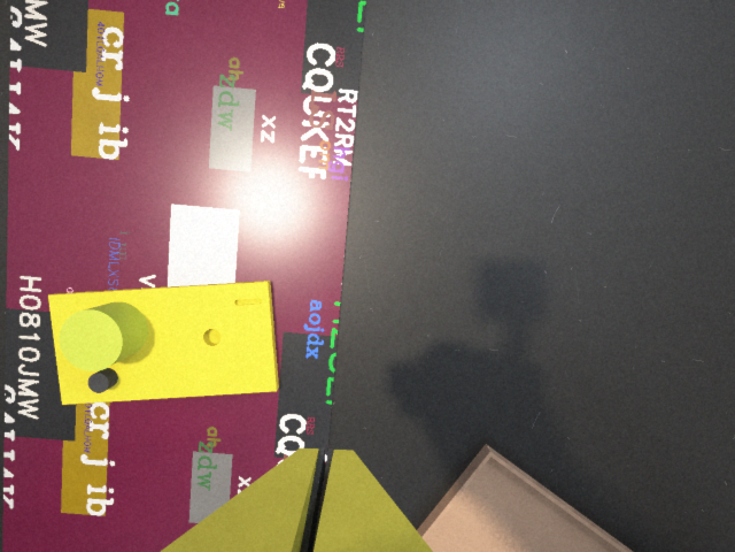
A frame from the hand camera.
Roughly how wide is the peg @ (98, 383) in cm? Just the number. 1.5
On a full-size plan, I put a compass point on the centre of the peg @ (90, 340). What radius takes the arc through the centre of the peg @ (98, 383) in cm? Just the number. 3.8
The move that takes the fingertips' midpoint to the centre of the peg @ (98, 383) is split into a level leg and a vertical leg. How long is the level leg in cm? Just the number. 19.4
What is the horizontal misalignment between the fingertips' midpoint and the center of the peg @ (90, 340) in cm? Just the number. 17.6
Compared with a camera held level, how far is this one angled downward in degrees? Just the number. 85
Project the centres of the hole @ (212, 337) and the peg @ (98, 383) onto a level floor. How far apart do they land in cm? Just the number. 8.5
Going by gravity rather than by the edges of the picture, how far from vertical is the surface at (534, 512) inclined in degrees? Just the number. 90
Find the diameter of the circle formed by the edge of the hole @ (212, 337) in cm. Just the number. 1.3
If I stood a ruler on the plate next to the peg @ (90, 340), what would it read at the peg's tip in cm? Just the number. 3.5
